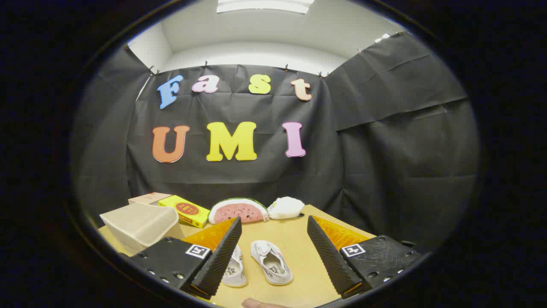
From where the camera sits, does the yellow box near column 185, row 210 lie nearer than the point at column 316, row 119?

yep

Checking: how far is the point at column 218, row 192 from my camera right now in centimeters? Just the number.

86.6

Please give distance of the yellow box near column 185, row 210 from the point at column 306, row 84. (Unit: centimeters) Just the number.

148.8

